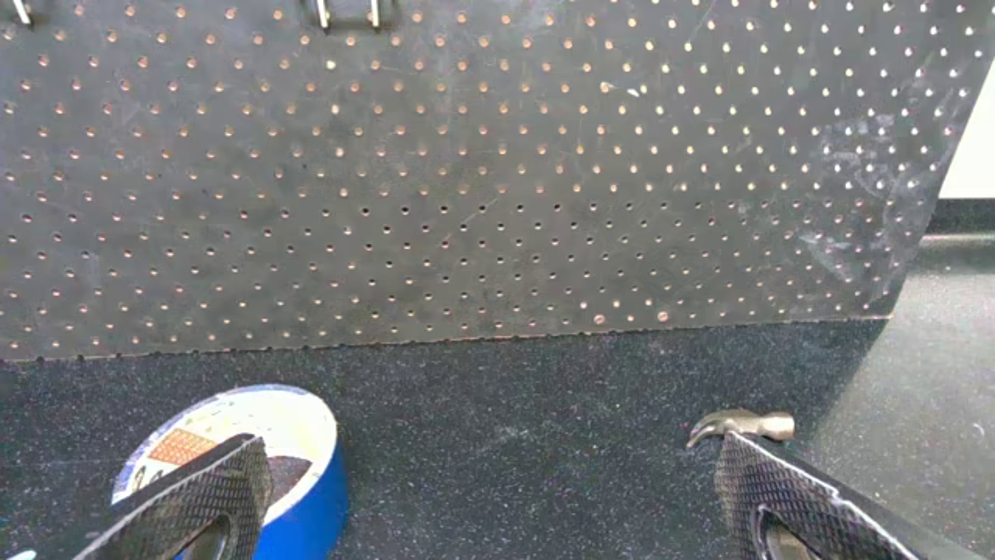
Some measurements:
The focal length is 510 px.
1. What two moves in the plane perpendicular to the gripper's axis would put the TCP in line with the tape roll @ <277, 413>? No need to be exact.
left 5 in, down 5 in
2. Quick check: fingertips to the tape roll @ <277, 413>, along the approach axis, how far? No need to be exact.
approx. 5 in
